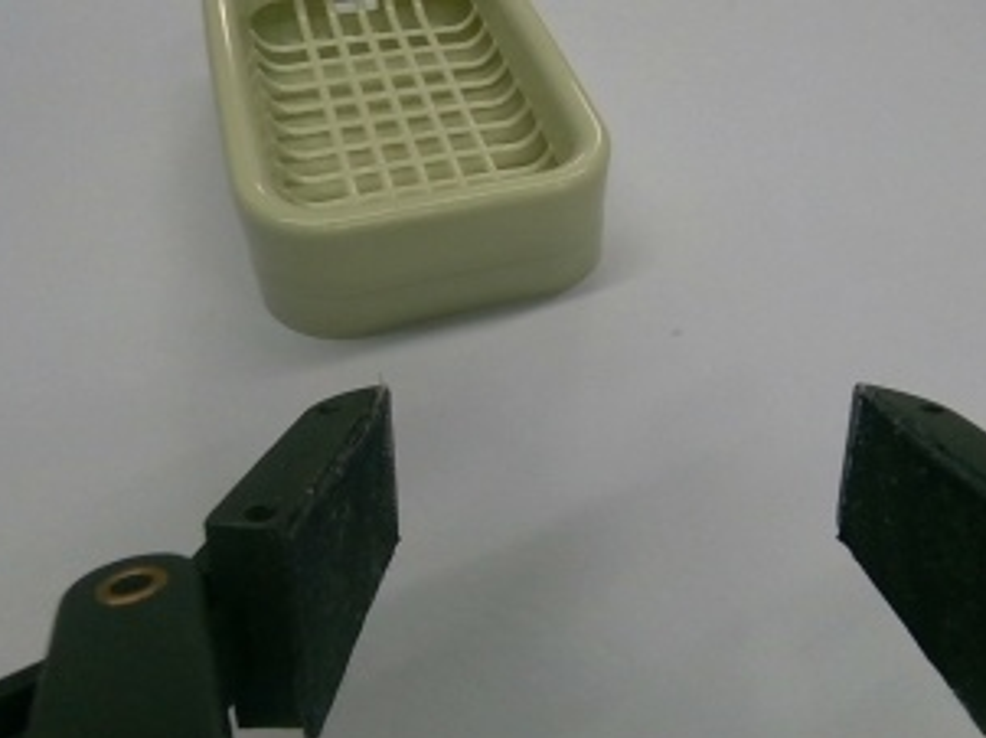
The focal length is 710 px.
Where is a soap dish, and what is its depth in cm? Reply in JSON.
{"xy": [416, 138], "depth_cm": 18.1}
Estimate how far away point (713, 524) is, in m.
0.146
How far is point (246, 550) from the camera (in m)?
0.066
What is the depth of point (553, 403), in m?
0.159
